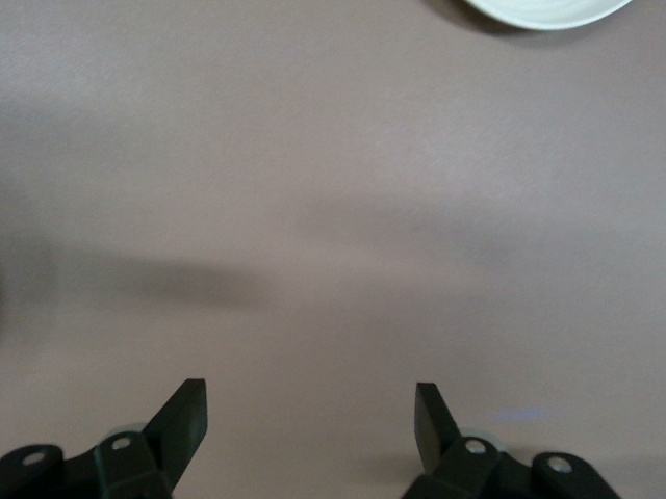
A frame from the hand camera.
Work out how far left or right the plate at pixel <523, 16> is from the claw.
right by 127 mm

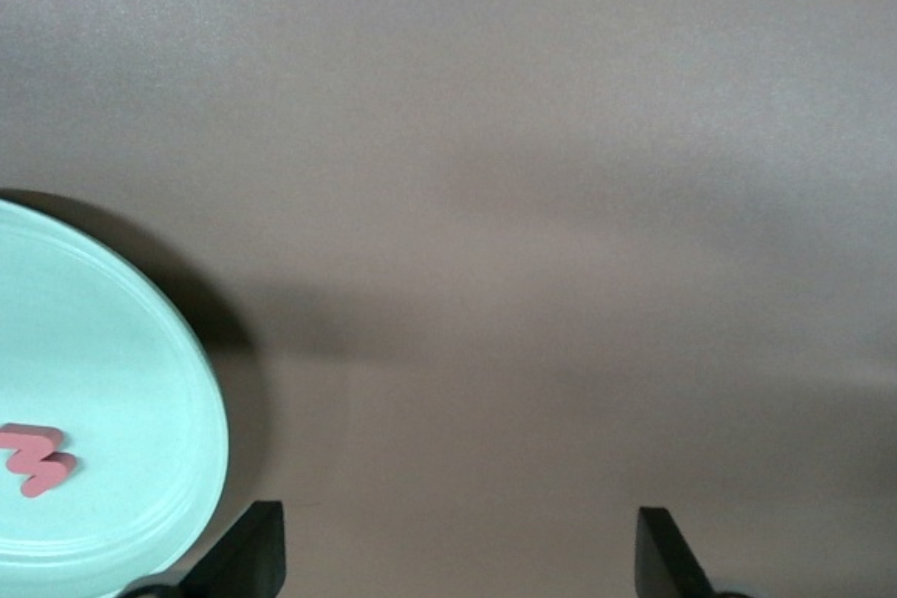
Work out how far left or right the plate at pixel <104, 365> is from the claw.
left by 167 mm

